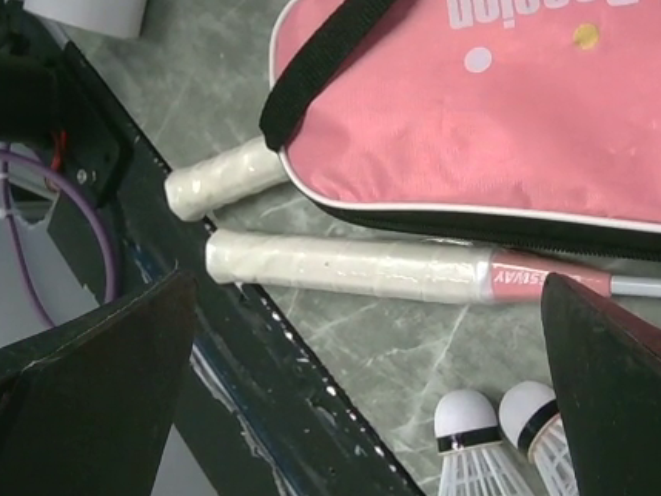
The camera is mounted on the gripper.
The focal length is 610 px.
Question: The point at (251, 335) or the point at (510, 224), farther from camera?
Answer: The point at (251, 335)

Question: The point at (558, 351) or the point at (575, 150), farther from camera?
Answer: The point at (575, 150)

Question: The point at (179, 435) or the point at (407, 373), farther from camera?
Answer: The point at (179, 435)

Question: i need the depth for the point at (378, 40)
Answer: Roughly 0.234 m

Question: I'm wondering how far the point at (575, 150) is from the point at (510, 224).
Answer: Roughly 0.033 m

